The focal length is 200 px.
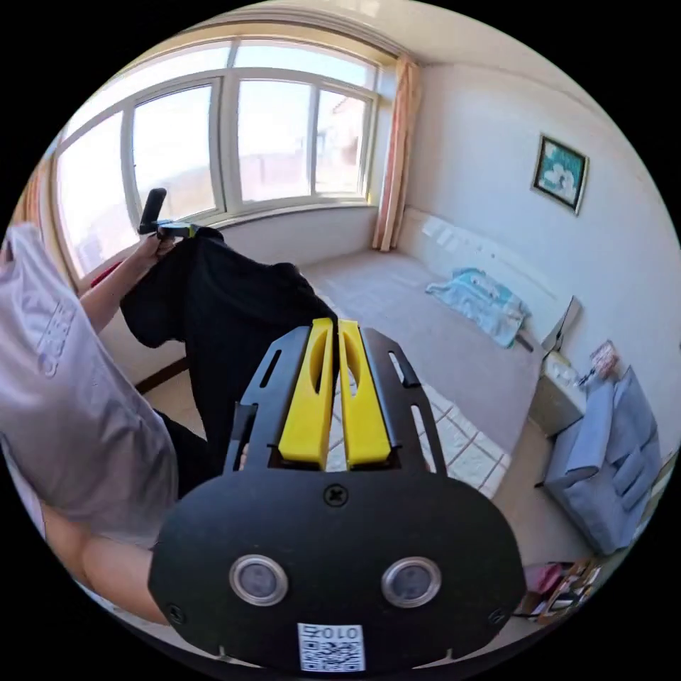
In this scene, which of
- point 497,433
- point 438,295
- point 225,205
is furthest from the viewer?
point 438,295

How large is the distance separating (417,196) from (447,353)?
1.989m

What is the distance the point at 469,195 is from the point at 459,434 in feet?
7.403

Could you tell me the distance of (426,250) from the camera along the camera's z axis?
7.014 feet

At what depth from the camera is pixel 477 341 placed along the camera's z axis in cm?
134.4

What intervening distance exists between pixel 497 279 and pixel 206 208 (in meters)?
2.818

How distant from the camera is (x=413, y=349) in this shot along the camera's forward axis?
4.057ft

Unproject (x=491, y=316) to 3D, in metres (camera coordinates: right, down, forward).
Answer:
(1.304, -0.257, 1.428)

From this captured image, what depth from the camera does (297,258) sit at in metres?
1.783

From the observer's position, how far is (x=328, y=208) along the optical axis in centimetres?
165.3

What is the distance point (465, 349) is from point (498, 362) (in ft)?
0.985

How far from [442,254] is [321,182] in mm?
1578

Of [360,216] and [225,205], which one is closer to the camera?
[225,205]

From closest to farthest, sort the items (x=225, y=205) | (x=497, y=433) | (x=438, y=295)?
(x=497, y=433)
(x=225, y=205)
(x=438, y=295)

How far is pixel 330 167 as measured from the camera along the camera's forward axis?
5.334 feet

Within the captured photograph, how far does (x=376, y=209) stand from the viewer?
2.019 meters

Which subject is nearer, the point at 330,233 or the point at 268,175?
the point at 268,175

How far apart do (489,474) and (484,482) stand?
47mm

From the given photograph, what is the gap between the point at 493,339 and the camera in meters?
1.374

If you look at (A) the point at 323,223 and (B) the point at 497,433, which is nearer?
(B) the point at 497,433

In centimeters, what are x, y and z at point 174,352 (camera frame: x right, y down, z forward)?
(-168.5, 6.5, 156.5)

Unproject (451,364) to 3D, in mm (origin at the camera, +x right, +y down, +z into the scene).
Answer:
(712, 116, 1174)

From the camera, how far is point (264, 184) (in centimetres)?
134.5
